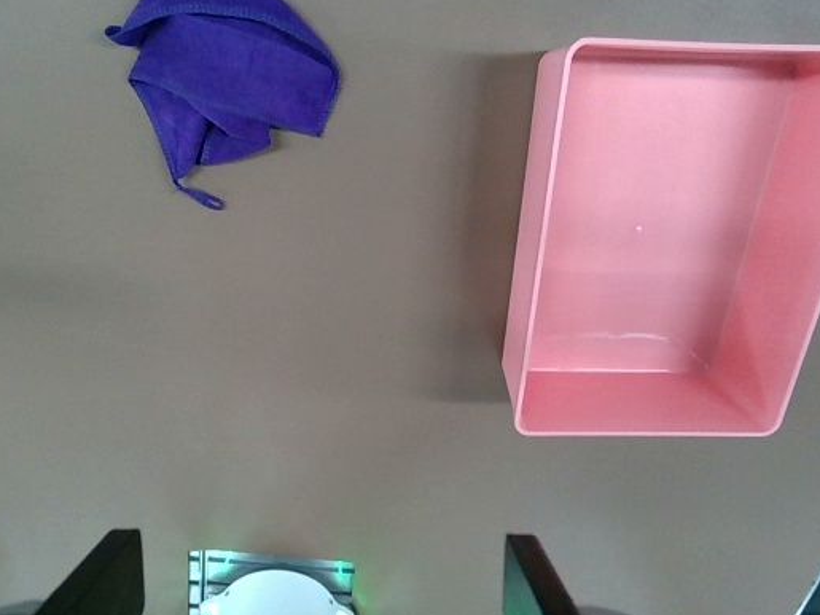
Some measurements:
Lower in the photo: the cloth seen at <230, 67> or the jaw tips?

the jaw tips

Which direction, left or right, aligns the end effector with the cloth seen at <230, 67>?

left

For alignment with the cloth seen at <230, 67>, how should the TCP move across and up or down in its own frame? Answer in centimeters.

left by 9.5, up by 21.9

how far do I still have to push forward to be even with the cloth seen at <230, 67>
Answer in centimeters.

34.2

